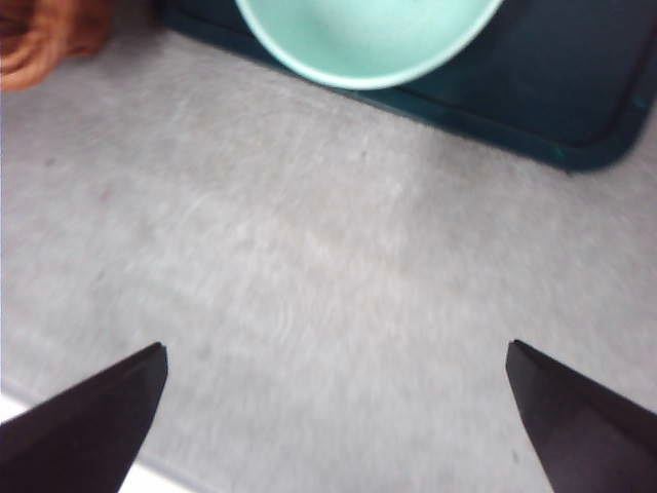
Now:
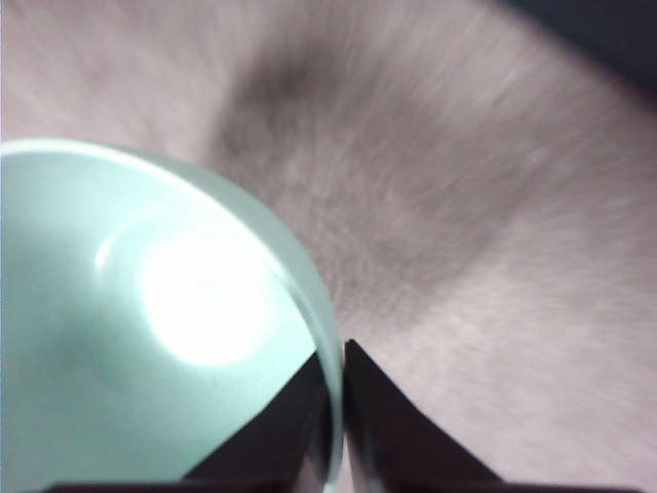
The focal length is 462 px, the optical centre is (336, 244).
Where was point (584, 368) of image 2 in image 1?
[480, 335]
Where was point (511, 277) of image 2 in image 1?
[408, 275]
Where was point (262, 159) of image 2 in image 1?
[221, 227]
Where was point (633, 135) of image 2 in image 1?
[458, 160]
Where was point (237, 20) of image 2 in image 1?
[192, 141]
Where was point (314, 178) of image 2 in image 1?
[258, 232]
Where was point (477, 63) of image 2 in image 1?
[346, 136]
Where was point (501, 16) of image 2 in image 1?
[353, 105]
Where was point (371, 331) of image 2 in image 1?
[319, 338]
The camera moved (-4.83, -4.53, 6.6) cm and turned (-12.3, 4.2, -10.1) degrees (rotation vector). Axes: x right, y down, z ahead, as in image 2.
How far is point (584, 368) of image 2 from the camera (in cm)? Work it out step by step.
Same point in image 1: (480, 335)
Lens distortion: small
Corrected for the turn = (480, 335) rotated by (12.3, -4.2, 10.1) degrees = (432, 254)
Shift in x = 432 - 584 = -152 px
Pixels from centre = 432 - 336 = 96 px
Depth = (focal length · move right - pixels from centre · move ahead) / shift = (462 · (-4.83) - 96 · 6.6) / (-152) = (-2231.46 - 633.6) / (-152) = -2865.06 / (-152) = 18.8 cm
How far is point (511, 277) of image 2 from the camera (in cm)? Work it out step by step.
Same point in image 1: (408, 275)
Lens distortion: small
Corrected for the turn = (408, 275) rotated by (12.3, -4.2, 10.1) degrees = (376, 185)
Shift in x = 376 - 511 = -135 px
Pixels from centre = 376 - 336 = 40 px
Depth = (focal length · move right - pixels from centre · move ahead) / shift = (462 · (-4.83) - 40 · 6.6) / (-135) = (-2231.46 - 264) / (-135) = -2495.46 / (-135) = 18.5 cm
